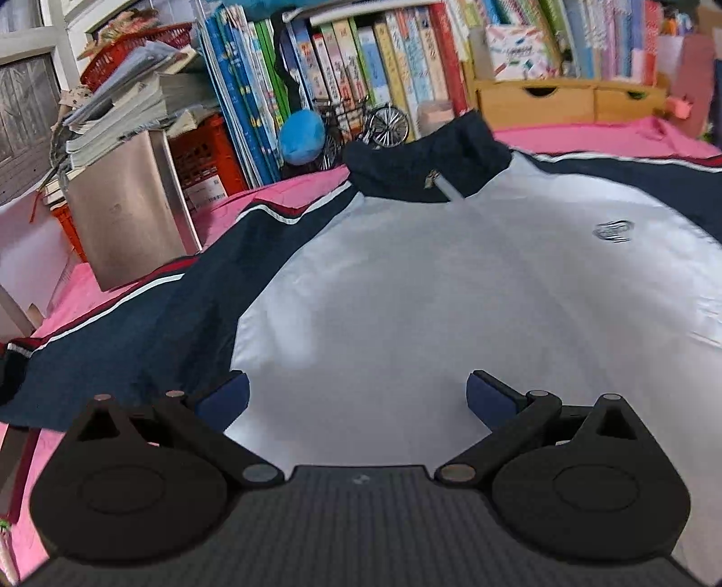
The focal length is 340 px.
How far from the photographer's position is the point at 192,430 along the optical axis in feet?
0.23

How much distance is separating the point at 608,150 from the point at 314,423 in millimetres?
498

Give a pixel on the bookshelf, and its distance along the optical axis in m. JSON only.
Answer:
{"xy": [361, 68], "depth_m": 0.417}

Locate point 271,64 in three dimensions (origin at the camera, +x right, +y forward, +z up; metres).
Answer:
(-0.123, 0.377, 0.318)

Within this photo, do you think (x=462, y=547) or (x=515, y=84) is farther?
(x=515, y=84)

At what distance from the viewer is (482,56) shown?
1.298 feet

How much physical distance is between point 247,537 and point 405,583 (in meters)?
0.03

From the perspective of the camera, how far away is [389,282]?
0.736 feet

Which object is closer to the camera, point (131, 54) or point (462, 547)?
point (462, 547)

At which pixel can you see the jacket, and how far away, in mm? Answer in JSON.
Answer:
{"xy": [451, 294], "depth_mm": 199}

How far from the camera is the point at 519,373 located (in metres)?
0.15

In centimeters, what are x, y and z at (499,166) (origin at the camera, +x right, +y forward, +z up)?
(14.0, 30.6, 13.0)

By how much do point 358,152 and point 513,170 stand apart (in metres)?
0.16

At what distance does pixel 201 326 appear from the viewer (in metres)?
0.20

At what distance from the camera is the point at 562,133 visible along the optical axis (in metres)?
0.41

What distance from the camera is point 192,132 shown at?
384 millimetres

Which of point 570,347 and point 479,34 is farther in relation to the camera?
point 479,34

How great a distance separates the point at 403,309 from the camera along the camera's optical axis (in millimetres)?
200

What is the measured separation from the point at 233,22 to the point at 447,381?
1.580 ft
